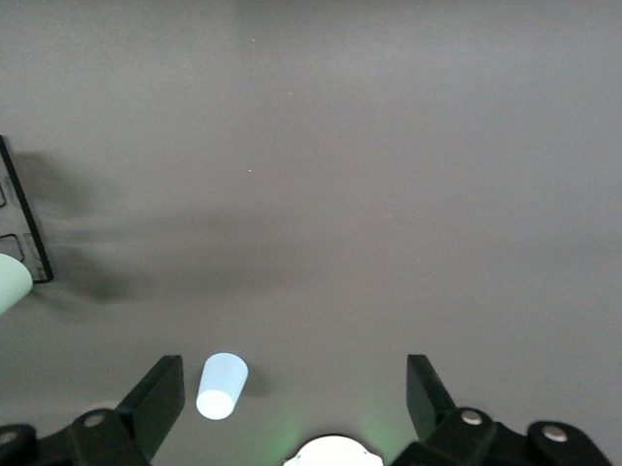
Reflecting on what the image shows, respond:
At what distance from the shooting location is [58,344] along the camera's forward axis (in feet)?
2.110

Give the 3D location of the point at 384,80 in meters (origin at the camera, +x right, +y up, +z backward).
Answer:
(0.099, 0.206, -0.512)

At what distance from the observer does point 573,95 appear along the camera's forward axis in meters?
0.520

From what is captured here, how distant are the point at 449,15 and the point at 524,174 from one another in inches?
9.74

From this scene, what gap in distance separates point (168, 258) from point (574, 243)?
2.089ft

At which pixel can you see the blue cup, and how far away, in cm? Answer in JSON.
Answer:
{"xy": [223, 385], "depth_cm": 58.9}

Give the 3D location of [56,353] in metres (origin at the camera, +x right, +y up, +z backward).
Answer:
(-0.437, -0.207, -0.649)

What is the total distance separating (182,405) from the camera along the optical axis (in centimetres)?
15.3

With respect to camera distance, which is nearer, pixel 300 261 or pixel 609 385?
pixel 300 261

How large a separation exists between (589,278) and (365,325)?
372mm

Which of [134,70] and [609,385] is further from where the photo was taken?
[609,385]

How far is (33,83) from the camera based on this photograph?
20.02 inches

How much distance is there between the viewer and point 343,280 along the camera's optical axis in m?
0.610

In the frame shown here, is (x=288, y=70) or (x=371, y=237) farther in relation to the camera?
(x=371, y=237)

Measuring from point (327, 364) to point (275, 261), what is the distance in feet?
0.702

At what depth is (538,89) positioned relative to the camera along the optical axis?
0.518m

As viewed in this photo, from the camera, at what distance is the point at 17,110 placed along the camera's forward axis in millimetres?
520

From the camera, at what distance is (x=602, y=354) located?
0.664 metres
